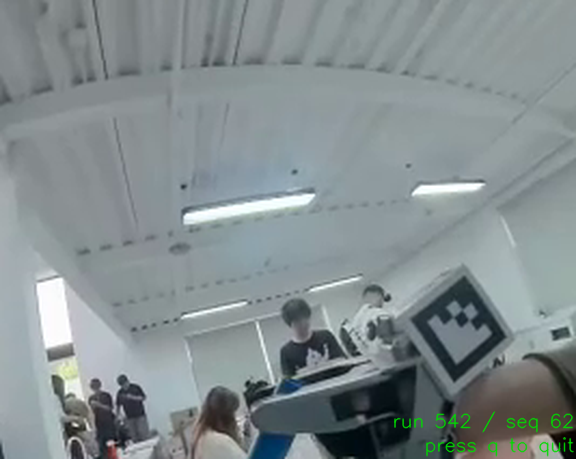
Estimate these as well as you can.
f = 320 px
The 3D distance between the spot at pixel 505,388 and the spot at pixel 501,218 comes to five hundred sixty-three centimetres.
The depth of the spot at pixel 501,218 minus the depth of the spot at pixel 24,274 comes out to three hundred fifty-four centimetres.
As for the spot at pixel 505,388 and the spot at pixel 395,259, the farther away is the spot at pixel 395,259.
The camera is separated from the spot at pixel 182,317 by four hundred one centimetres.
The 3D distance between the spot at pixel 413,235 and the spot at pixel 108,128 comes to four hundred sixty-three centimetres.
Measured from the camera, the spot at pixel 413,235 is five hundred thirty-one centimetres away.
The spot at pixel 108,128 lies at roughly one hundred ninety-four centimetres from the camera.
